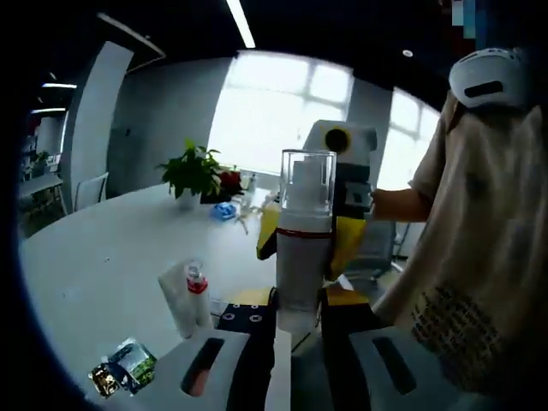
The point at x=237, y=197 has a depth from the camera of 133 centimetres.
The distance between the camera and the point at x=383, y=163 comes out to 229 centimetres.
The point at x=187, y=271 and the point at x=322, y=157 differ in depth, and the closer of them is the point at x=322, y=157.
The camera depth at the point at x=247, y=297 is 9 centimetres.
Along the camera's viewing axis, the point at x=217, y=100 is 194 centimetres out.
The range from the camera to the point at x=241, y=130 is 210 centimetres.
